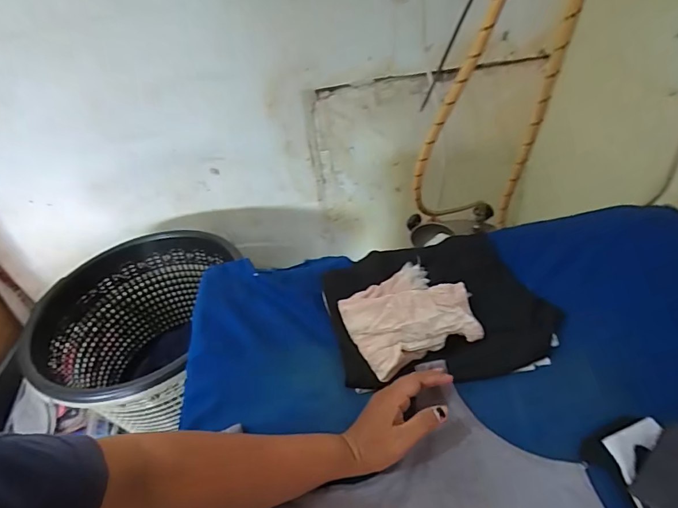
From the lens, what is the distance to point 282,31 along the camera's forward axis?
81.4 cm

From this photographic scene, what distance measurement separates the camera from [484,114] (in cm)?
116.6

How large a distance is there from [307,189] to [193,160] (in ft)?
1.069

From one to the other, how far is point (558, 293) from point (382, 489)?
1.311ft

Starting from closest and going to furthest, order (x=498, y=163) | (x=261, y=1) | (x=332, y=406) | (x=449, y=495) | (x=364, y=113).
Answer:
(x=449, y=495) < (x=332, y=406) < (x=261, y=1) < (x=364, y=113) < (x=498, y=163)

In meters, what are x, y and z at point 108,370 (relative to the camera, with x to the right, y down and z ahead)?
(-0.635, 0.322, 1.157)

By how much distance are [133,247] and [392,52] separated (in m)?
0.836

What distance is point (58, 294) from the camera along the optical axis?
1062 mm

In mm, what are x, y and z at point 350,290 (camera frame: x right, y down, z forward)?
(17, 53, 598)

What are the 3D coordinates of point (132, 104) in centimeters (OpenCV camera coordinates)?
(-52.5, -38.3, 106.9)

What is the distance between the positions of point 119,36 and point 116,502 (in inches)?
38.74

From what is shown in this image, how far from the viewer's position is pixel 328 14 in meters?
0.784

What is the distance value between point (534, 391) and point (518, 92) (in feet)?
2.883

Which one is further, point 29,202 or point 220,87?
point 29,202

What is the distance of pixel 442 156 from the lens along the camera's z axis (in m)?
1.258

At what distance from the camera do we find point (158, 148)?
1.150 meters

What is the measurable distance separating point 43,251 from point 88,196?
230 millimetres

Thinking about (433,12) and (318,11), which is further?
(433,12)

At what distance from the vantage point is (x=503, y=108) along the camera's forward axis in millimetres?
1144

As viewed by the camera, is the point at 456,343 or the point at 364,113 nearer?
the point at 456,343

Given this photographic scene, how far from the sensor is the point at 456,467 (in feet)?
1.454

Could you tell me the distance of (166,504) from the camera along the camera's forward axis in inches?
12.89

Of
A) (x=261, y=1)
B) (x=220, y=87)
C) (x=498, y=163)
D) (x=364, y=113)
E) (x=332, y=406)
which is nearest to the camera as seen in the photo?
(x=332, y=406)
